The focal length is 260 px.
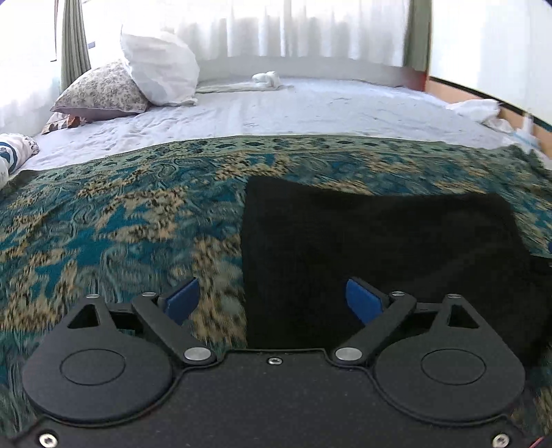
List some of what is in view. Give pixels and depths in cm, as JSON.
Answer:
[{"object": "floral-print pillow", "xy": [104, 91], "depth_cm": 69.5}, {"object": "small knotted white towel", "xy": [266, 80], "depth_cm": 98.7}, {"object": "plump white pillow", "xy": [160, 69], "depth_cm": 71.6}, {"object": "black pants", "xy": [379, 240], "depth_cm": 21.2}]

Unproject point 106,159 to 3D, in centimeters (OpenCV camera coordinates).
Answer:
(-32.5, -11.2, 41.6)

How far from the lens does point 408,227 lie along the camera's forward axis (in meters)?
0.22

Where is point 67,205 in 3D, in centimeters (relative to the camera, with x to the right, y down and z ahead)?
(-30.2, -1.7, 28.8)

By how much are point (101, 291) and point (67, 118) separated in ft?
3.54

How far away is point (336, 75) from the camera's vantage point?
1.35 m

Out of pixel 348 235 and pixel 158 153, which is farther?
pixel 158 153

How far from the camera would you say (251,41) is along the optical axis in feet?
3.92

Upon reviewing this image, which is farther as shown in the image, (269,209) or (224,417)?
(269,209)

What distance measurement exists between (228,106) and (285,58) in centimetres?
82.4

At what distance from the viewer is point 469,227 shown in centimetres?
21.1

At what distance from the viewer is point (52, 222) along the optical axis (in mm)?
256

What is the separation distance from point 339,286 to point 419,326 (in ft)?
0.33

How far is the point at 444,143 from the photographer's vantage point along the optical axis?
49.9cm

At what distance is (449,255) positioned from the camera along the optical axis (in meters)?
0.19

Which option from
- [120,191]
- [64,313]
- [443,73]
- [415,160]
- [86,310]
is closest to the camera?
[86,310]

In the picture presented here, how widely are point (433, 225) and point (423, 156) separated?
0.886ft

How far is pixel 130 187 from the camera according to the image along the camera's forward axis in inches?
12.42
